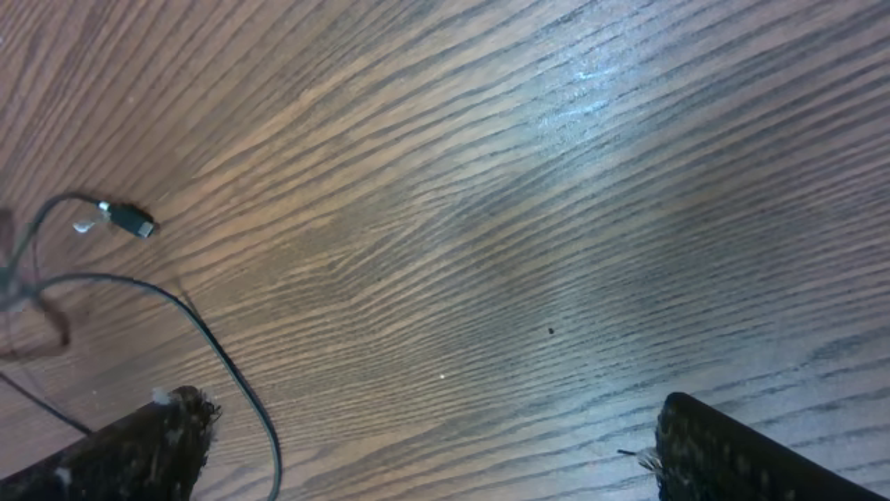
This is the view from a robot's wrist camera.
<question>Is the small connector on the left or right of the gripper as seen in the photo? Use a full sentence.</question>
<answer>The side of the gripper that the small connector is on is the left.</answer>
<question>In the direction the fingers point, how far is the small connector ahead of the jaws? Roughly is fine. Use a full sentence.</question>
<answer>Measured along the approach axis, the fingertips are short of the small connector by 7 inches.</answer>
